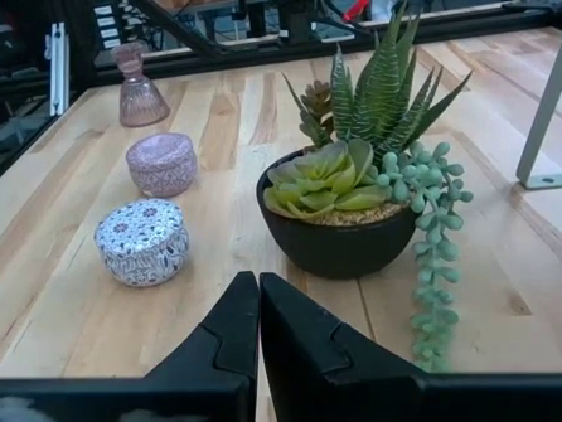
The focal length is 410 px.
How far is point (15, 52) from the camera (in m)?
0.722
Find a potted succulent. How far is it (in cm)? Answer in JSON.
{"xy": [361, 188], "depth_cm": 22.2}
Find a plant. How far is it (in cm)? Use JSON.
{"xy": [324, 182], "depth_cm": 22.3}
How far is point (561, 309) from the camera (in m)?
0.223
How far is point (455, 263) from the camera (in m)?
0.260
